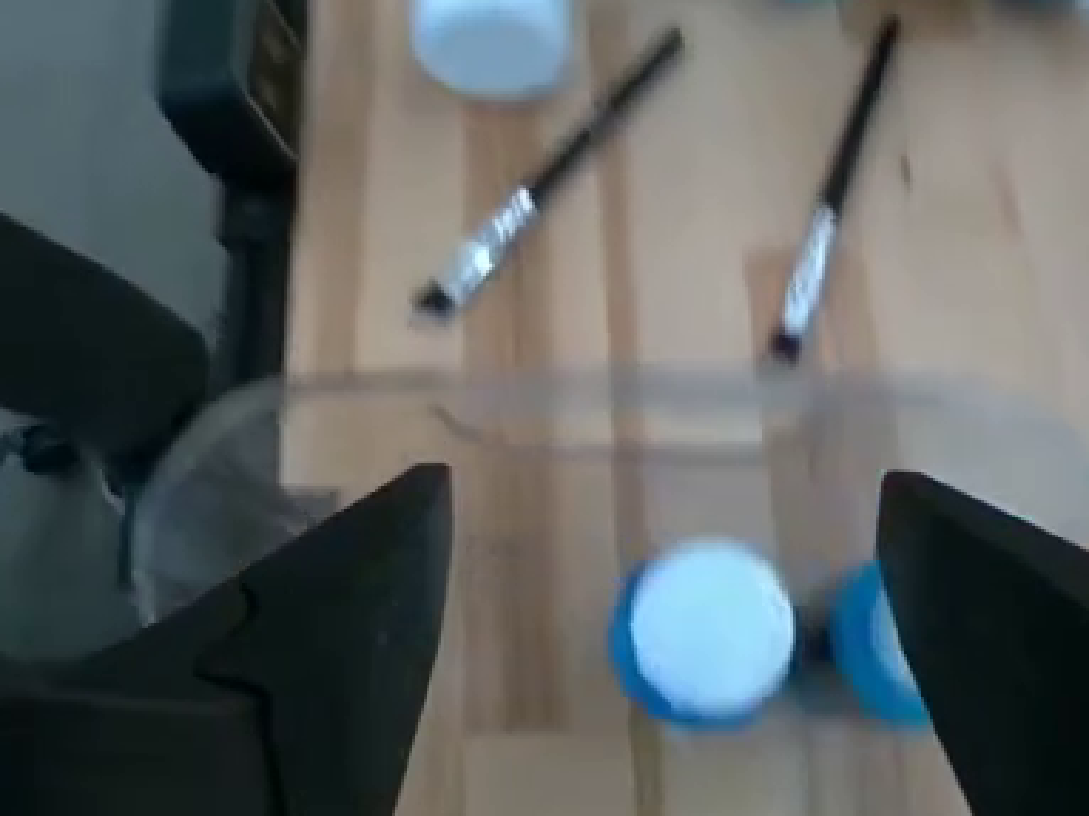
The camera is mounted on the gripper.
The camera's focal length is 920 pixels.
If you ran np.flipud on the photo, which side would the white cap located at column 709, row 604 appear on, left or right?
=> right
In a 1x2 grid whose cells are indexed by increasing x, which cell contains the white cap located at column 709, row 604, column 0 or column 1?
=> column 1
